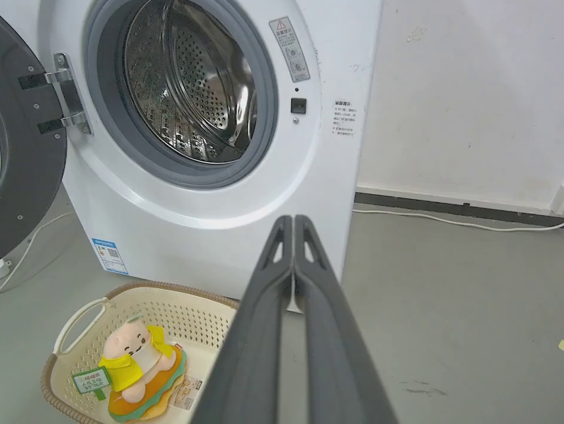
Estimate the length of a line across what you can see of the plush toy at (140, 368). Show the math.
Real size ≈ 12.8 cm
Opposite edges: (108, 375), (186, 359)
Size in the image = √((186 − 108)² + (375 − 359)²) = 80 px
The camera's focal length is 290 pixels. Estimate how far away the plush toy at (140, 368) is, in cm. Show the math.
Depth = focal length × real size / size in the image = 290 × 12.8 / 80 = 46.4 cm
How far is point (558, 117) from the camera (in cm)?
77.5
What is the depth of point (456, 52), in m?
0.756
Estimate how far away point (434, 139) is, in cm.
88.5
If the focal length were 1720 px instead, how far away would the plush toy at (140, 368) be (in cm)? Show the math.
Depth = focal length × real size / size in the image = 1720 × 12.8 / 80 = 275.2 cm
